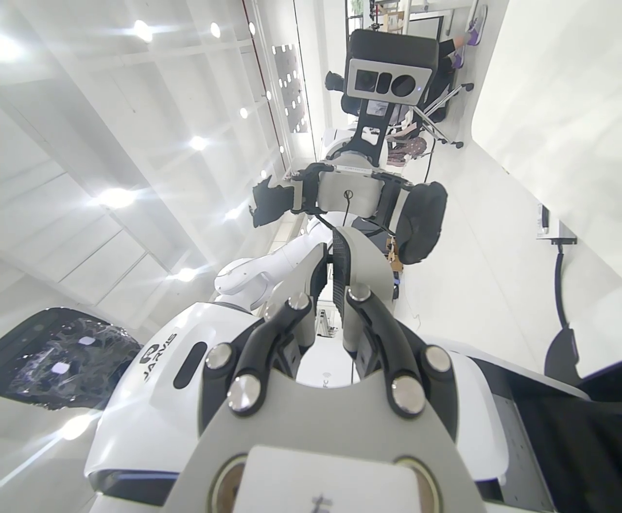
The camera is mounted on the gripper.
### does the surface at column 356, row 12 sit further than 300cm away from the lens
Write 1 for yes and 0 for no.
1

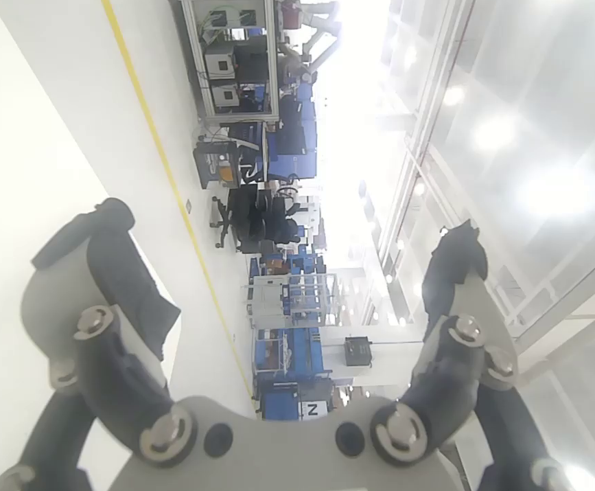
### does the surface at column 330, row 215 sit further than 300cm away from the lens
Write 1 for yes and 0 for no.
1

